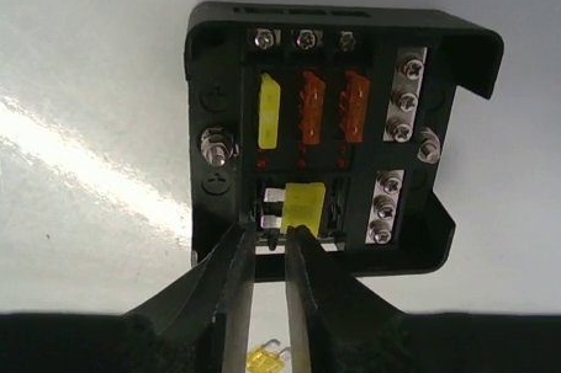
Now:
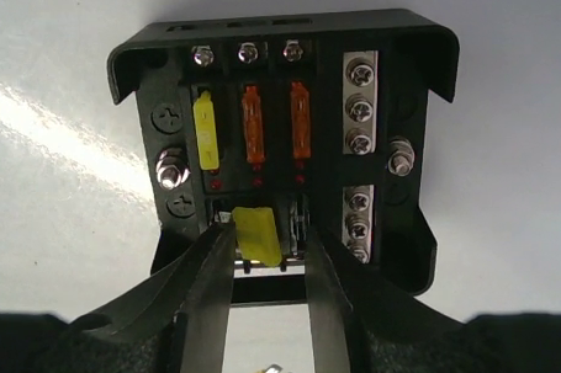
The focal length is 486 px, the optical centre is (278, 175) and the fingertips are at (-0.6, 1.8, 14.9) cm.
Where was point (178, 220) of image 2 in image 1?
[210, 197]
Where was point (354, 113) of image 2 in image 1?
[401, 104]
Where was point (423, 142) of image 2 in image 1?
[445, 133]
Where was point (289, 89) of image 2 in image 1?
[345, 77]
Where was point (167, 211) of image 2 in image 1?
[200, 188]
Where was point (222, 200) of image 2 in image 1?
[267, 178]
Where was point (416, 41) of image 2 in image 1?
[454, 41]
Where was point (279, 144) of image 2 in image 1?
[327, 128]
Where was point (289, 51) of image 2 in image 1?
[343, 41]
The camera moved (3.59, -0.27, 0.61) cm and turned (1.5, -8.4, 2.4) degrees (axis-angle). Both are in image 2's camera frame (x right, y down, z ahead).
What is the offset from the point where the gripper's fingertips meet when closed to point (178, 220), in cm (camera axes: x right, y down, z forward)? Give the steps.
Match in image 1: (210, 197)
Lens distortion: small
Without the rotation = (210, 197) rotated by (-1.5, 8.4, -2.4) degrees = (283, 211)
Parallax in x = 283 - 178 = 105 px
Pixels from centre = 283 - 278 = 5 px
Depth = (focal length * move right - pixels from centre * move ahead) / parallax = (486 * 3.59 - 5 * 0.61) / 105 = (1744.74 - 3.05) / 105 = 1741.69 / 105 = 16.6 cm
Right of the camera = (x - centre x) * depth / focal length = (178 - 278) * 16.6 / 486 = -3.4 cm
Down from the camera = (y - centre y) * depth / focal length = (220 - 175) * 16.6 / 486 = 1.5 cm
From the fingertips = (right, down, depth) - fingertips = (-3.4, 1.5, 16.6) - (-0.6, 1.8, 14.9) = (-2.8, -0.3, 1.7) cm
Between the fingers? maybe
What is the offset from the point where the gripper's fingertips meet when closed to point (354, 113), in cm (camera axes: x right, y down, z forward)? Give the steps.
Match in image 1: (401, 104)
Lens distortion: small
Without the rotation = (401, 104) rotated by (-1.5, 8.4, -2.4) degrees = (477, 107)
Parallax in x = 477 - 354 = 123 px
Pixels from centre = 477 - 278 = 199 px
Depth = (focal length * move right - pixels from centre * move ahead) / parallax = (486 * 3.59 - 199 * 0.61) / 123 = (1744.74 - 121.39) / 123 = 1623.35 / 123 = 13.2 cm
Right of the camera = (x - centre x) * depth / focal length = (354 - 278) * 13.2 / 486 = 2.1 cm
Down from the camera = (y - centre y) * depth / focal length = (113 - 175) * 13.2 / 486 = -1.7 cm
From the fingertips = (right, down, depth) - fingertips = (2.1, -1.7, 13.2) - (-0.6, 1.8, 14.9) = (2.7, -3.5, -1.7) cm
Between the fingers? no
